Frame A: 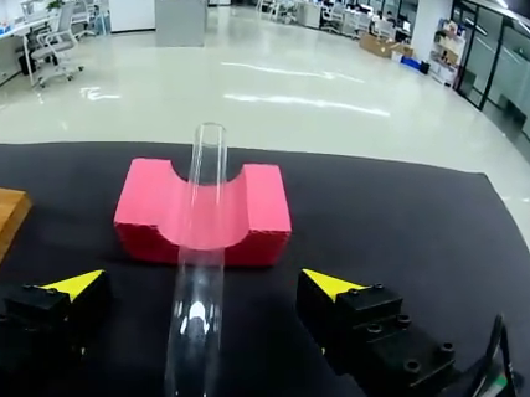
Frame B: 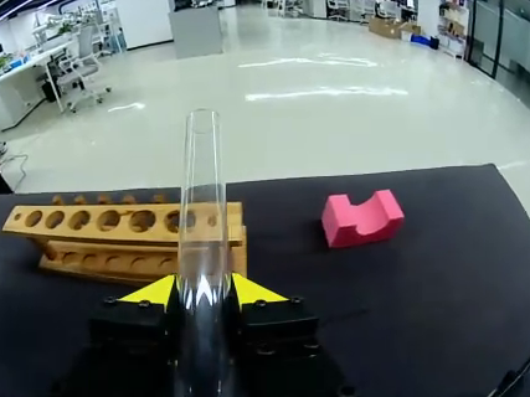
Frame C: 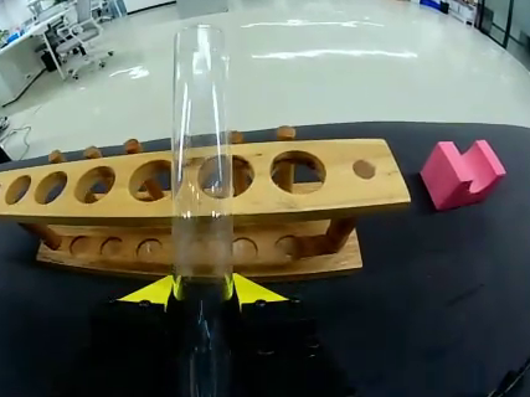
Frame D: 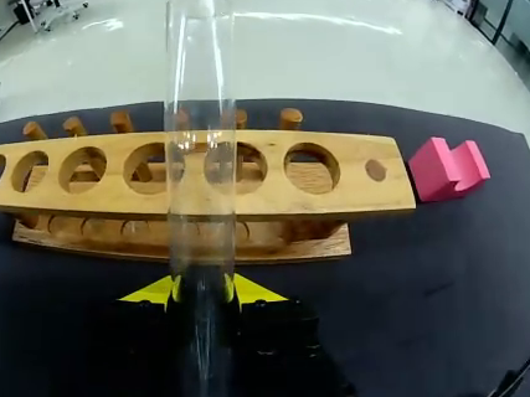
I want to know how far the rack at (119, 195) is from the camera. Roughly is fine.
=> 8 centimetres
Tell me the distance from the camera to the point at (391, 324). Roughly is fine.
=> 15 centimetres
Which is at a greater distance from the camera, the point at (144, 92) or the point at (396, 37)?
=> the point at (396, 37)
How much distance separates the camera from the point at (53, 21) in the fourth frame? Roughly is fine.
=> 158 centimetres
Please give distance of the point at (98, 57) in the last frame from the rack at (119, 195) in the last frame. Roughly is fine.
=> 192 centimetres
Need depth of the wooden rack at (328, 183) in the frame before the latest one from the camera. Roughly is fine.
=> 10 centimetres
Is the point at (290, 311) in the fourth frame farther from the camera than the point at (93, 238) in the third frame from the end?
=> nope
